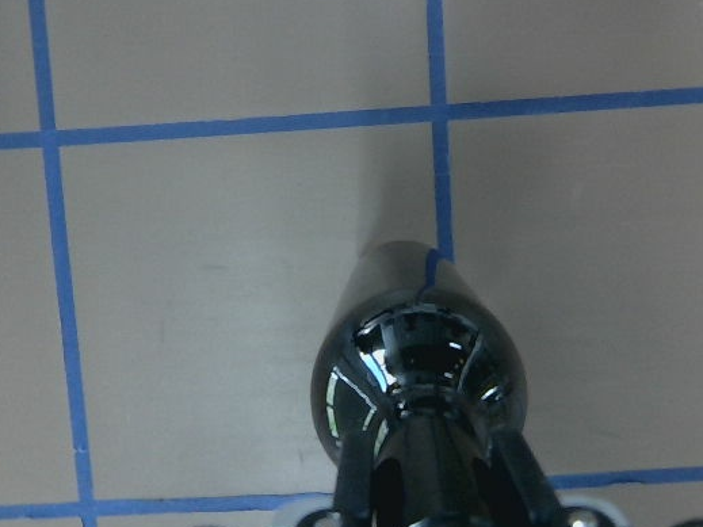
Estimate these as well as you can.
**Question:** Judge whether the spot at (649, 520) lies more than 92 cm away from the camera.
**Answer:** no

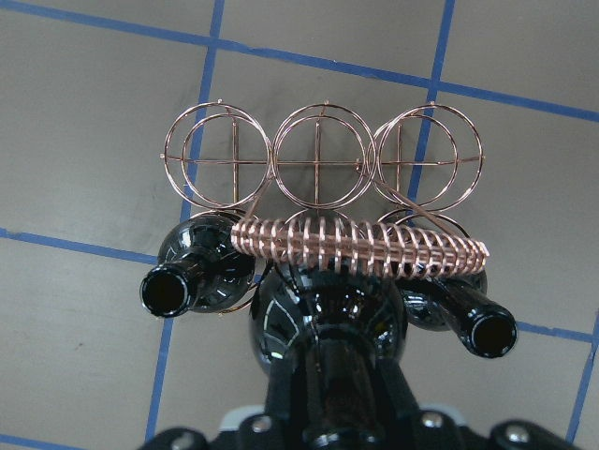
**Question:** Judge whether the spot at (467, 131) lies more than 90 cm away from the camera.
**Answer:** no

